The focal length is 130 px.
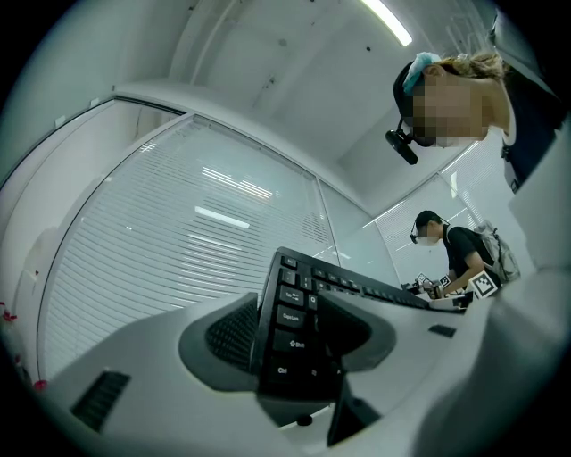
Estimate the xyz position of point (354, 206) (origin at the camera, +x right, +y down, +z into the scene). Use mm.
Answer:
(861, -273, 1591)

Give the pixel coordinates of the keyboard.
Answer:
(291, 308)

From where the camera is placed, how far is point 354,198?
1.66 meters

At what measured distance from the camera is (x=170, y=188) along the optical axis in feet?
1.42

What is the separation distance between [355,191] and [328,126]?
1.17 meters

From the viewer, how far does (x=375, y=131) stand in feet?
5.96

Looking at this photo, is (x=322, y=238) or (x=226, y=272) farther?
(x=322, y=238)

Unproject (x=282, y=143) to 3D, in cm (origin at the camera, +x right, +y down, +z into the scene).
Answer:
(-4.4, -85.4, 122.2)

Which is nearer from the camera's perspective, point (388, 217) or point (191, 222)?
point (191, 222)

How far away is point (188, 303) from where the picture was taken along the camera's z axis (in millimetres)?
299

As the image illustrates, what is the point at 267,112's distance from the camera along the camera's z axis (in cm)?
163.4

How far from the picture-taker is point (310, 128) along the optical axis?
73.42 inches

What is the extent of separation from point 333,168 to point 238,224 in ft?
6.00

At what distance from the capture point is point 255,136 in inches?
39.39

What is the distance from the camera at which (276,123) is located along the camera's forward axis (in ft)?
5.08

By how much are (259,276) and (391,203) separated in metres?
2.08

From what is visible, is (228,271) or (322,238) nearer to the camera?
(228,271)

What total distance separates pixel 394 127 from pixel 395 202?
131.1 cm
